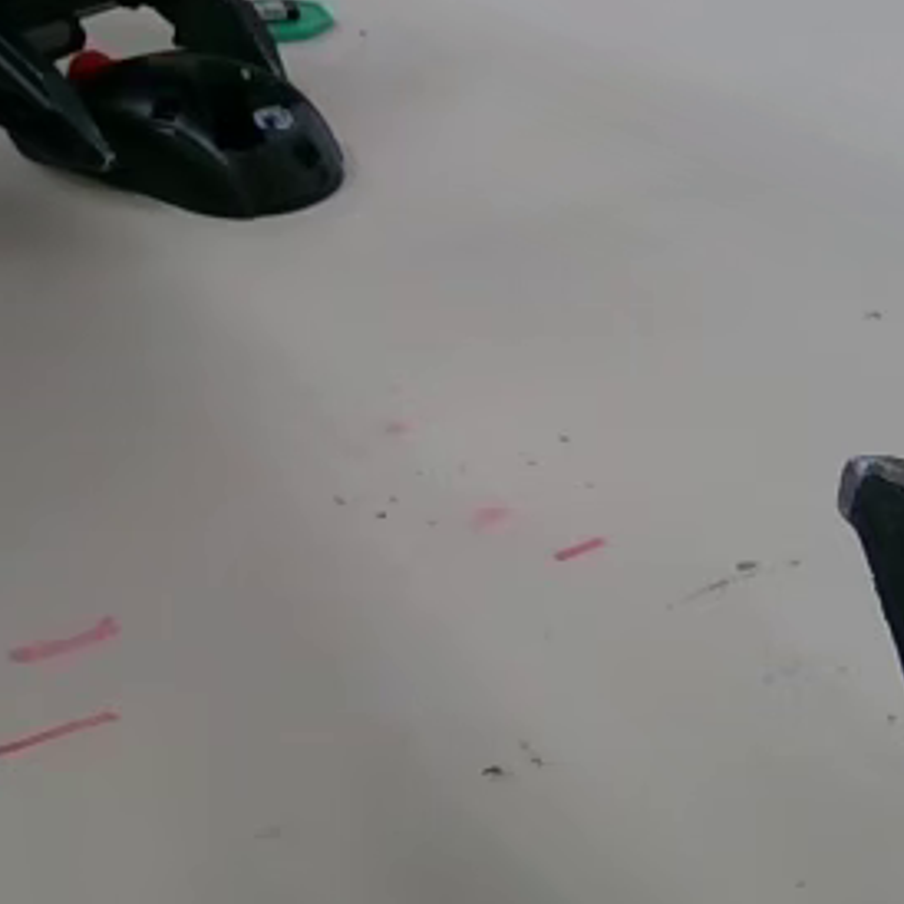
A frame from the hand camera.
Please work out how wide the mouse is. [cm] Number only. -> 6.9
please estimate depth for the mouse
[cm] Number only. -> 38.8
